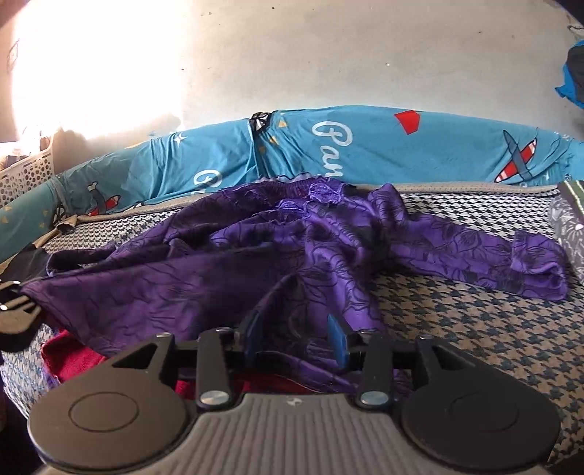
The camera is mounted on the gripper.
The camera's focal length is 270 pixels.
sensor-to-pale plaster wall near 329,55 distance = 51 cm
